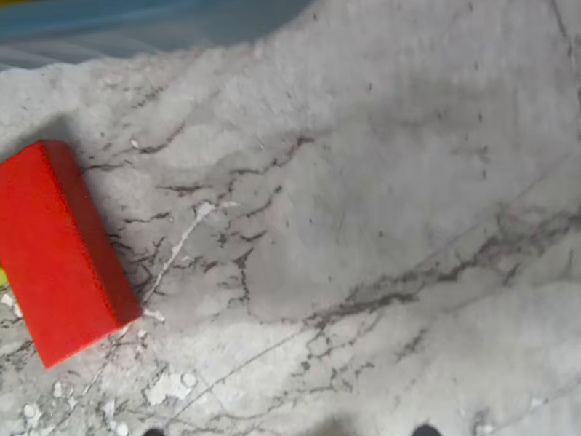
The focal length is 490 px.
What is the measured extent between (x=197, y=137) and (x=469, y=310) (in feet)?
0.315

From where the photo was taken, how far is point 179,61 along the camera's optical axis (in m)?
0.156

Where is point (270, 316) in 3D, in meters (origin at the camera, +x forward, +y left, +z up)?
(0.155, 0.006, -0.028)

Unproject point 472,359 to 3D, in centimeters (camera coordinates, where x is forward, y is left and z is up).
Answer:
(14.4, -5.3, -3.7)

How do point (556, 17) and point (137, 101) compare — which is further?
point (137, 101)

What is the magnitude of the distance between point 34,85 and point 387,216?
126 mm

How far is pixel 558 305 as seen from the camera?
0.139m

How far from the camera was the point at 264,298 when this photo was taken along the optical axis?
0.507ft

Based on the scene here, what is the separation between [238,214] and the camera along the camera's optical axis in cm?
15.5

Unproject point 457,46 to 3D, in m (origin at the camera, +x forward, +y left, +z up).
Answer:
(0.140, -0.049, 0.047)

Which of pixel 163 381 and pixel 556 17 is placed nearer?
pixel 556 17

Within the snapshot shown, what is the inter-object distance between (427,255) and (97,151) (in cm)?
11.1

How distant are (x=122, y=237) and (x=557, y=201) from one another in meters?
0.134

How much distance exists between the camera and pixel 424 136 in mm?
143

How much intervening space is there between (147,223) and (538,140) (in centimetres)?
12.2

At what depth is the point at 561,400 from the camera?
0.141m

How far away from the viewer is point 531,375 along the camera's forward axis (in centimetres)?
14.2

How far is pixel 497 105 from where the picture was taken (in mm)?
139

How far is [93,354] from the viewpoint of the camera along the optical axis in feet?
0.545

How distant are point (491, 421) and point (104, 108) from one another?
0.493 ft
